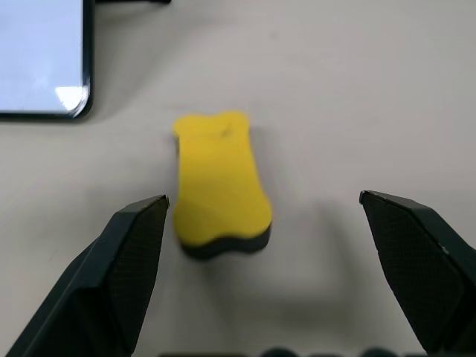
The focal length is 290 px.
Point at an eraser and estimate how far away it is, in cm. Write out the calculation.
Location: (221, 182)
Edge pixels: (178, 189), (259, 181)
Size in pixels = sqrt((259 - 178)^2 + (189 - 181)^2) = 81 px
True size: about 3.2 cm
Depth = focal length * true size / size in pixels = 290 * 3.2 / 81 = 11.5 cm
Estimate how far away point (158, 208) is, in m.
0.09
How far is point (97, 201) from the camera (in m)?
0.13
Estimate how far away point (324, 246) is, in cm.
11.5
